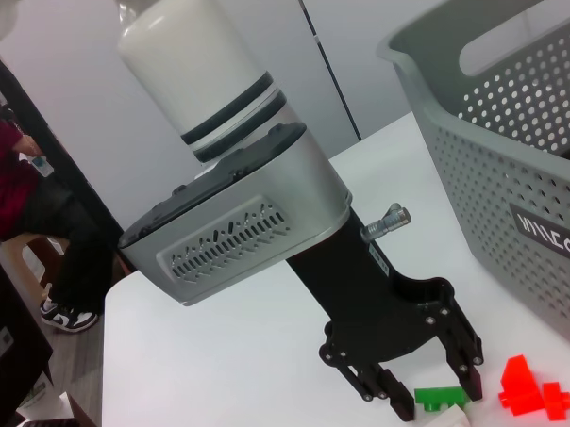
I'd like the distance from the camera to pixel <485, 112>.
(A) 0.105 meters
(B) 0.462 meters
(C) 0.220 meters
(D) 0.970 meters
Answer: (B) 0.462 meters
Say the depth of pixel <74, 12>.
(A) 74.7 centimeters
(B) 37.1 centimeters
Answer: (A) 74.7 centimeters
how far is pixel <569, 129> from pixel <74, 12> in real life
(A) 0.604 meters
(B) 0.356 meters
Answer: (A) 0.604 meters
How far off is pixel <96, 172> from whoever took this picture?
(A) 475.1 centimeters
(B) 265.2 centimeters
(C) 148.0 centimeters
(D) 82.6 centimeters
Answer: (D) 82.6 centimeters
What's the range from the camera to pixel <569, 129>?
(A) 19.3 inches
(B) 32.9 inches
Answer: (A) 19.3 inches
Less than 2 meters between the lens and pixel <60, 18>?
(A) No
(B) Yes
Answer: (B) Yes
